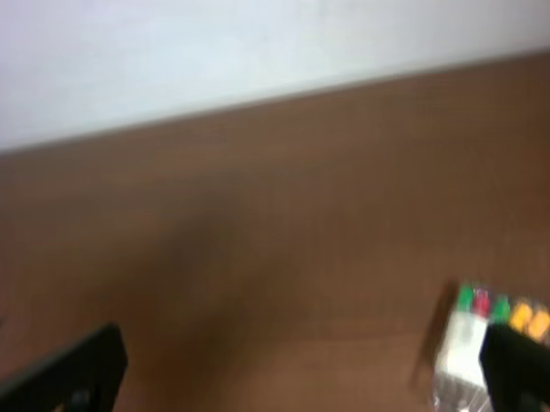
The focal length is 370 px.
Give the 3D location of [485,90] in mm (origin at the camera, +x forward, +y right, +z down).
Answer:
(509, 300, -164)

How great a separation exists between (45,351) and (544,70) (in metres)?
0.728

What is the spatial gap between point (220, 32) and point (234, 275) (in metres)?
0.365

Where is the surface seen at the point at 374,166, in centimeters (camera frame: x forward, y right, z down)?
(46.3, 12.6, -5.0)

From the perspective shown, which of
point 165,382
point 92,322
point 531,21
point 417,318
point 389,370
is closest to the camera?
point 389,370

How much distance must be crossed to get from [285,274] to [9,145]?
63.3cm

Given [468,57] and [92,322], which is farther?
[468,57]

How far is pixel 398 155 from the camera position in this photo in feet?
1.530

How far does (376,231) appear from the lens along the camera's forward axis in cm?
39.8

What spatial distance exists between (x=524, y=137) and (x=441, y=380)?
1.056 feet

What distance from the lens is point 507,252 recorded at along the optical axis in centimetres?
34.4

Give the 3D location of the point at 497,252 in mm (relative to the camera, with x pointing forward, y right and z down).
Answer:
(346, 217, 45)

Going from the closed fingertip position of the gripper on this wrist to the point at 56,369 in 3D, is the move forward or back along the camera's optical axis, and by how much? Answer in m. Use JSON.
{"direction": "back", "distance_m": 0.022}

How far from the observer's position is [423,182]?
42.6 centimetres

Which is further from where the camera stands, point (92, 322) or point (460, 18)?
point (460, 18)

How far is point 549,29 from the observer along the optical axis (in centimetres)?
52.1

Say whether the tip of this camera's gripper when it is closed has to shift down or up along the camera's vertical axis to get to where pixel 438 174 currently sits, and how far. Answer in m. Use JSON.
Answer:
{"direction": "up", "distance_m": 0.072}

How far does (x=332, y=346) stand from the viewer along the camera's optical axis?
330 mm

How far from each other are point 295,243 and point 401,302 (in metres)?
0.131

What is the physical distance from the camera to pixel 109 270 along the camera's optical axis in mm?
457

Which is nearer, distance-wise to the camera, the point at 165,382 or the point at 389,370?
the point at 389,370

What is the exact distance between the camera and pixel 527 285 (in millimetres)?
319

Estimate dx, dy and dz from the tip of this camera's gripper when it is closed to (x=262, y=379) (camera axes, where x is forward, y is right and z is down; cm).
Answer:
(23.2, -1.6, 11.8)

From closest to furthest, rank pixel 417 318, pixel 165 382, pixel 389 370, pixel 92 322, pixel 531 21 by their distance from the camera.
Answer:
pixel 389 370
pixel 417 318
pixel 165 382
pixel 92 322
pixel 531 21

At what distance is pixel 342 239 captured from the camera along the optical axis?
15.83 inches

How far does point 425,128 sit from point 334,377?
340mm

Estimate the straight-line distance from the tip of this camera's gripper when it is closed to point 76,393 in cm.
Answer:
5.0
